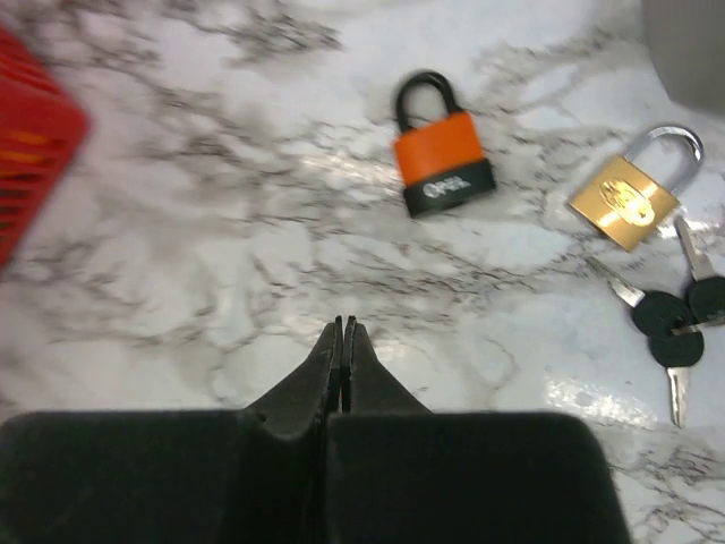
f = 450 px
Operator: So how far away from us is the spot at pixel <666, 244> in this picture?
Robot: approx. 21.3 centimeters
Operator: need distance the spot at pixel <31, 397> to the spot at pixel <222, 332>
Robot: approx. 18.7 centimeters
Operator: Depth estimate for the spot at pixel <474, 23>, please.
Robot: approx. 22.6 centimeters
